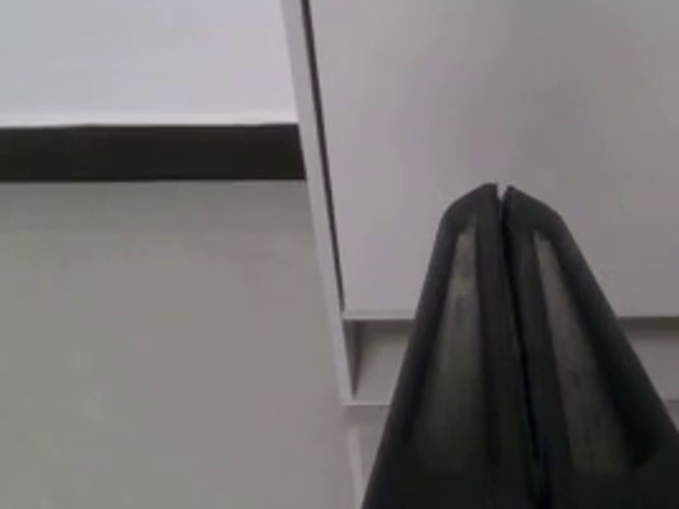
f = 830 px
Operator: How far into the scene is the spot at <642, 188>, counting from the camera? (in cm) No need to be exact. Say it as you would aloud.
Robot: Thirty-nine centimetres
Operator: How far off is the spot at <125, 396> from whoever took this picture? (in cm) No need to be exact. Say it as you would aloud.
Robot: Fifty-eight centimetres
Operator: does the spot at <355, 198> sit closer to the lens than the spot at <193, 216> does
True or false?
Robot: True
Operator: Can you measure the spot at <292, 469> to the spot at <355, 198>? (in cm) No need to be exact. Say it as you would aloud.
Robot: Twenty-three centimetres
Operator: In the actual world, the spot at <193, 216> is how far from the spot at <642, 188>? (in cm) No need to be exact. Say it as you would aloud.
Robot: Thirty-eight centimetres
